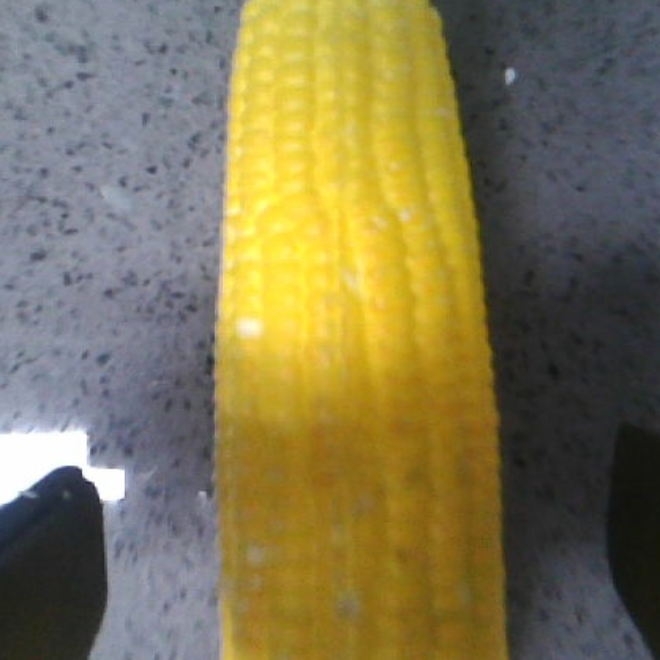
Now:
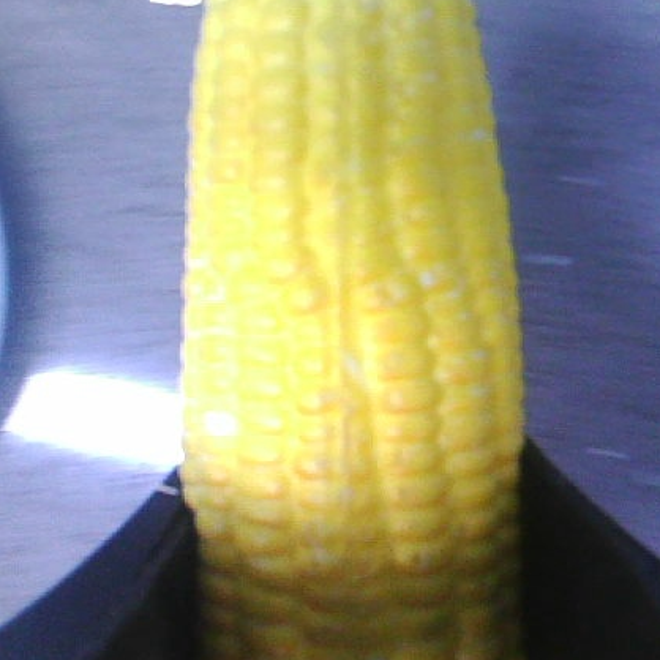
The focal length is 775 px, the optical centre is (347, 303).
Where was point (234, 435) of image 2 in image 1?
moved
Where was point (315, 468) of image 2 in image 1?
moved
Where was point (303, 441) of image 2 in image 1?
moved
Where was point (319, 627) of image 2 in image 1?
moved
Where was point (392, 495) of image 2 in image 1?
moved
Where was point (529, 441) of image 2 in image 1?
on the gripper
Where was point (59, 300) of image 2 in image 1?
out of view
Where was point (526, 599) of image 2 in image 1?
on the gripper
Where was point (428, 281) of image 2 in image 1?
moved
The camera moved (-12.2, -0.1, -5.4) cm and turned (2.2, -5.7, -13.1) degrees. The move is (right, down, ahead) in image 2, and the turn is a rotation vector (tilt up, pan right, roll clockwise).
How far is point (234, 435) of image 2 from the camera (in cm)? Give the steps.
Match in image 1: it moved, so can't triangulate
Depth: about 9.0 cm
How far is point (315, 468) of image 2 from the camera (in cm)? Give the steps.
Match in image 1: it moved, so can't triangulate
Depth: about 8.7 cm
